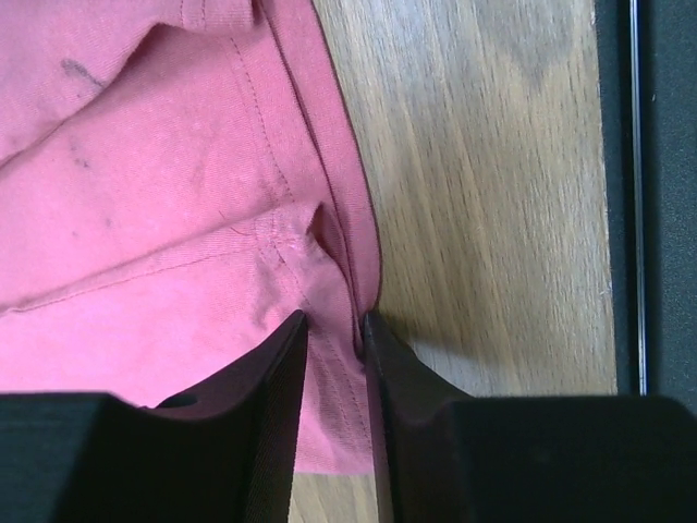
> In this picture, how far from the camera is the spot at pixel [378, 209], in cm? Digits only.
13.8
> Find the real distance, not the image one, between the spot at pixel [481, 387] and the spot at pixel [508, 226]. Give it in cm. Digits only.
5.6
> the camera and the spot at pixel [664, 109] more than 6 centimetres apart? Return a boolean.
true
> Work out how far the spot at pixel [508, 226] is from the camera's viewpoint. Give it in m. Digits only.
0.126
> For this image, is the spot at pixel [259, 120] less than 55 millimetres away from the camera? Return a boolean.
false
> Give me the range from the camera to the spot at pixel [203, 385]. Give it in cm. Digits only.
8.5
